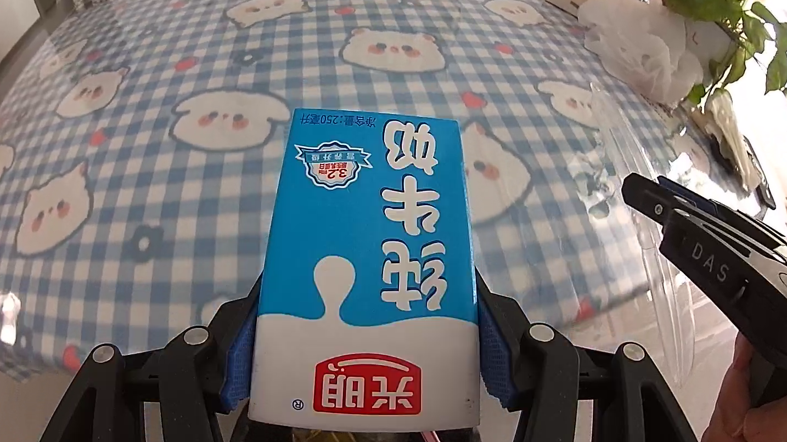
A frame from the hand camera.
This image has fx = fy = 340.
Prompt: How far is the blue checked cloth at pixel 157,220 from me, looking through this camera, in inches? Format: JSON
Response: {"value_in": 7.8}

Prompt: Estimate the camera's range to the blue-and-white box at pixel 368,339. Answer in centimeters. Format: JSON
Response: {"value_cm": 8.5}

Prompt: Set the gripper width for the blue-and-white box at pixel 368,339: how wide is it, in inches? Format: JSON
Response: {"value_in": 2.4}

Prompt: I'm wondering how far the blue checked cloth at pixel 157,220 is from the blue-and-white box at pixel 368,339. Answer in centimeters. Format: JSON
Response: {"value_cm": 18.4}

